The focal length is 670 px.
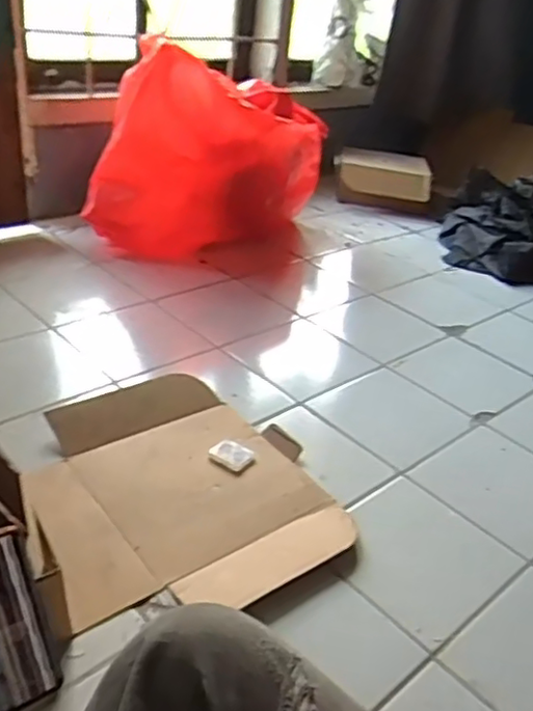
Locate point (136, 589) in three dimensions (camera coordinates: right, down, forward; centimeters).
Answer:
(-13.9, 25.1, 70.5)

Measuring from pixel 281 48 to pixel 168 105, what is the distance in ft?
2.08

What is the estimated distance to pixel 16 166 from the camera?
4.858 feet

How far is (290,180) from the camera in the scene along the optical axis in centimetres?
153.8

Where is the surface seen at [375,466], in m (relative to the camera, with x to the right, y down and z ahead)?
(0.152, 0.156, 0.917)

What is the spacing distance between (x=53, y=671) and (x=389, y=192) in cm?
158.1

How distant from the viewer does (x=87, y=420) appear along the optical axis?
0.92 metres

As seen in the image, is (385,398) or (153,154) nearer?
(385,398)

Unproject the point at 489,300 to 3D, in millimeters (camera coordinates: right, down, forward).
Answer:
(480, -115, 1438)

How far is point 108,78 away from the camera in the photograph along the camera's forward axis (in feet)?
5.36

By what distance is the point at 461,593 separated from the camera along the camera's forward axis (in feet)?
2.41

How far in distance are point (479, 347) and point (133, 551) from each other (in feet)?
2.56

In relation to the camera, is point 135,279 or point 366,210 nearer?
point 135,279

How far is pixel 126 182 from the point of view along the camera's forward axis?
142.8 centimetres

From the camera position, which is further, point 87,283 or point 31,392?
point 87,283

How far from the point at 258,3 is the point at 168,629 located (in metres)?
1.69

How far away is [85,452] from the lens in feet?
2.83

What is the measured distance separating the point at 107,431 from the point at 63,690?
0.38 m

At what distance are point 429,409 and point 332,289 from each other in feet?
1.75

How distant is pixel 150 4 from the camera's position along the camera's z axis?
5.263 ft

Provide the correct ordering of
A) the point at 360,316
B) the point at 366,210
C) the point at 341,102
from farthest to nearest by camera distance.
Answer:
the point at 341,102, the point at 366,210, the point at 360,316

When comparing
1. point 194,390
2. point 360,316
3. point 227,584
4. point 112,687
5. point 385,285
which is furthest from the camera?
point 385,285

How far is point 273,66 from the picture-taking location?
1.89 meters
